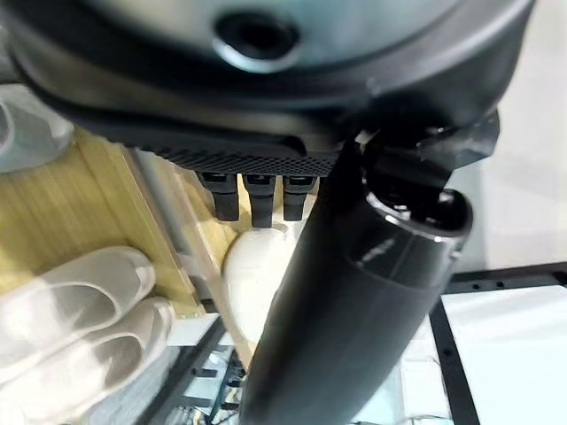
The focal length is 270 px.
Query: how far away is the surface at x=263, y=142 from the camera in this shot
Result: 0.06 meters
Query: how far away is the surface at x=423, y=305 from the camera in this shot
Result: 0.06 meters
Query: how far away is the surface at x=130, y=249 from the camera in this shot
Result: 0.39 meters
Query: how far away is the surface at x=273, y=163 from the camera in this shot
Result: 0.08 meters
Query: how far away is the surface at x=324, y=325 from the camera in this shot
Result: 0.07 meters
